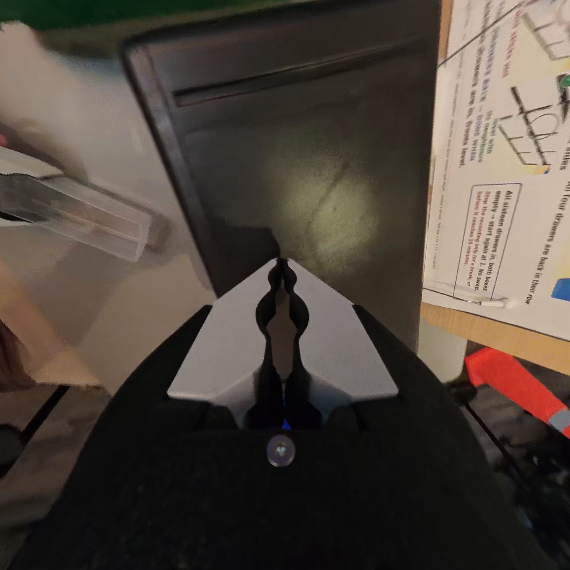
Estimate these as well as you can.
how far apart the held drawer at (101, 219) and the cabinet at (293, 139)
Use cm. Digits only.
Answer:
31.4
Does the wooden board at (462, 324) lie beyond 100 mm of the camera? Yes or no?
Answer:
yes
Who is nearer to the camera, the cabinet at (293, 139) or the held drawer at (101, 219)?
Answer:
cabinet
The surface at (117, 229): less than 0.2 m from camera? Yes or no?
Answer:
no
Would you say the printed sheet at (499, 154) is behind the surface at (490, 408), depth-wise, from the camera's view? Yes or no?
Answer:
no
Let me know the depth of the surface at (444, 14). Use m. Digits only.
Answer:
0.190
